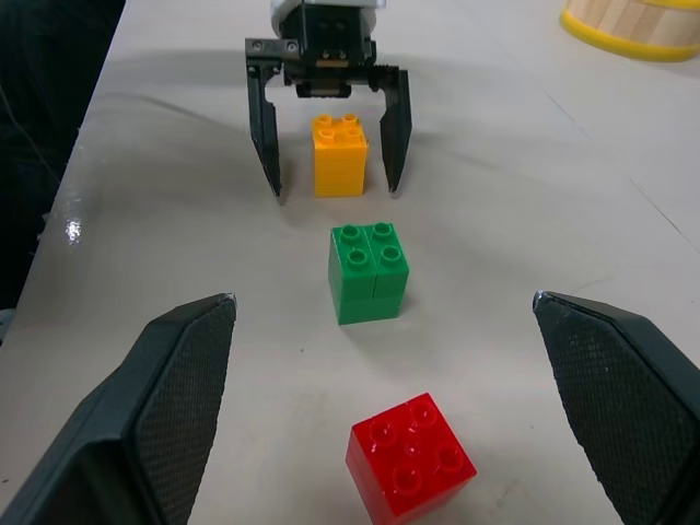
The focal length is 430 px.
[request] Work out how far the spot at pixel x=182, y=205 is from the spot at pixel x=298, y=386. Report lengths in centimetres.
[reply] 12.9 cm.
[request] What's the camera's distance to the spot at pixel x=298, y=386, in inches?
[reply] 6.9 in.
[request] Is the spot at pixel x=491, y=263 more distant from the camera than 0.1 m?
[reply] Yep.
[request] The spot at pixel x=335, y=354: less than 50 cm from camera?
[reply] Yep.
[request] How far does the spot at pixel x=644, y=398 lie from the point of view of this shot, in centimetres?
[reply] 6.7 cm.
